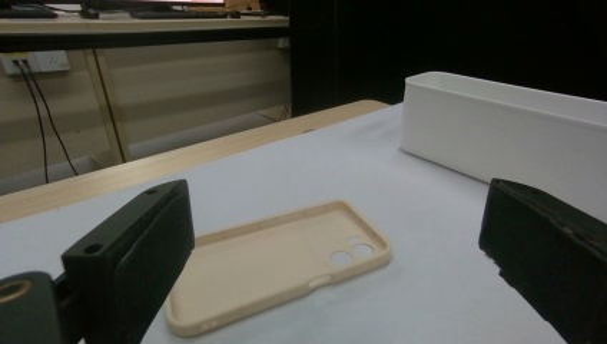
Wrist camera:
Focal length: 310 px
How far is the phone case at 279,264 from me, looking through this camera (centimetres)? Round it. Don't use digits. twenty-four centimetres
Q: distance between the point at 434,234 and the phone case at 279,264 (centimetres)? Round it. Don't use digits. fourteen centimetres
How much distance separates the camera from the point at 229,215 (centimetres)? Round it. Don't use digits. twenty-nine centimetres
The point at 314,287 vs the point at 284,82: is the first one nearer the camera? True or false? true
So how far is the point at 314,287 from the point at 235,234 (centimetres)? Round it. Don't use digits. eight centimetres
